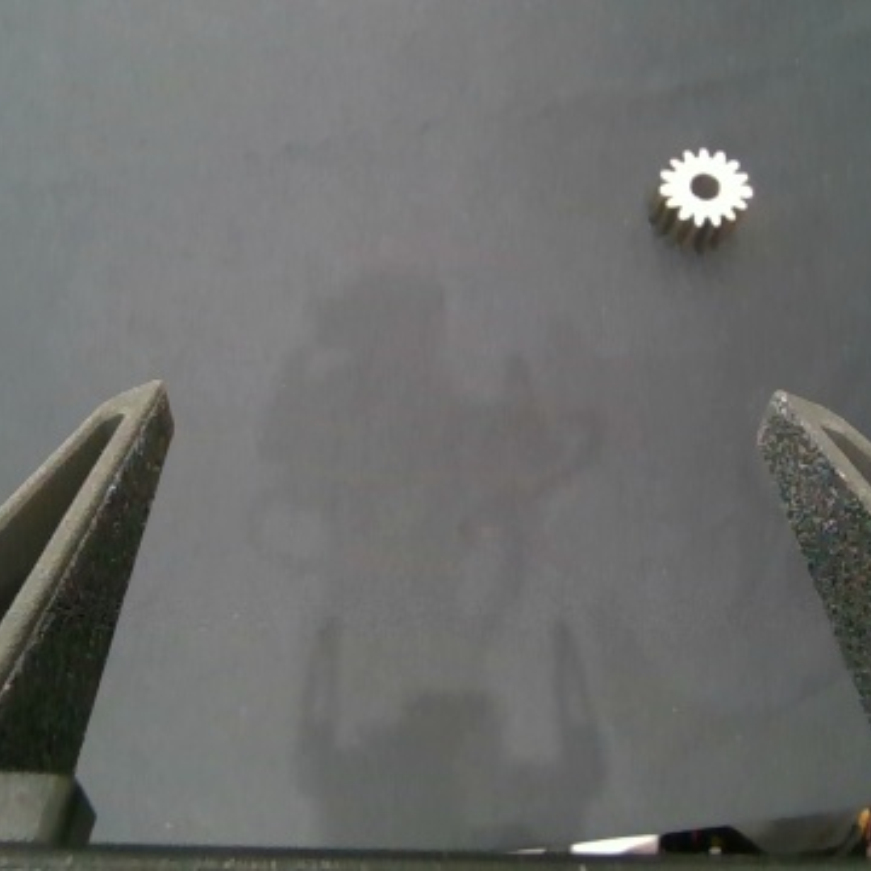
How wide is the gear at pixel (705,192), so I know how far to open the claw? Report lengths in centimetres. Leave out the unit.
4.0
